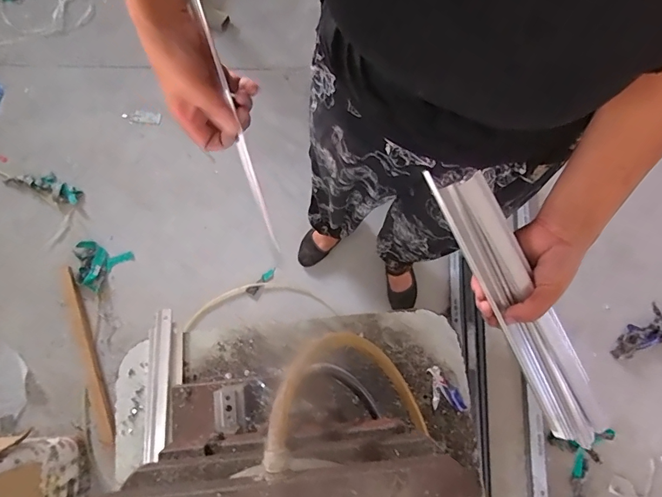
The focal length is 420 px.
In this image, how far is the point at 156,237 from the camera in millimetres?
1466

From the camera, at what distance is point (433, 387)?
512 millimetres

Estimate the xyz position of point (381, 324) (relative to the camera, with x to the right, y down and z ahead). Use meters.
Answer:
(0.063, 0.095, 0.527)

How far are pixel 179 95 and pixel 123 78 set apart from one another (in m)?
1.39

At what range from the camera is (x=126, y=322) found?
4.525ft

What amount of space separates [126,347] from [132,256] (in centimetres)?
30.3

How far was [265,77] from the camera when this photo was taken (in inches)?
63.62

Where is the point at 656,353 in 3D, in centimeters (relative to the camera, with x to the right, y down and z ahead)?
(108.7, 35.0, 140.9)

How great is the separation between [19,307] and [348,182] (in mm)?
1285

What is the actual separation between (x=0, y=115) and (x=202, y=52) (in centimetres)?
154.8

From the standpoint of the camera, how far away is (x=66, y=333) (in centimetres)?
140.0

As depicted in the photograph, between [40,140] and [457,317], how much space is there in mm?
1570

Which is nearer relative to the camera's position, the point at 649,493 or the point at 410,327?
the point at 410,327

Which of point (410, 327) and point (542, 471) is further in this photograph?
point (542, 471)

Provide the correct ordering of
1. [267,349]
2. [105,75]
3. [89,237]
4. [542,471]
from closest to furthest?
[267,349] < [542,471] < [89,237] < [105,75]

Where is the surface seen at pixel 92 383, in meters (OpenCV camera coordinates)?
(-0.761, 0.432, 1.348)

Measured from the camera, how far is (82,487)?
125.6cm

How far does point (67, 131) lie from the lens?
4.963 feet

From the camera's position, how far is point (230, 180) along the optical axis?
155.1 cm

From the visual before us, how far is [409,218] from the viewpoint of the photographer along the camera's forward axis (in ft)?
2.75

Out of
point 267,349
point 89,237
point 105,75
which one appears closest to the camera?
point 267,349

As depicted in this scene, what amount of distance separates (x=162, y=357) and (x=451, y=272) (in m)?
1.05

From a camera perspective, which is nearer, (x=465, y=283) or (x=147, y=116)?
(x=465, y=283)
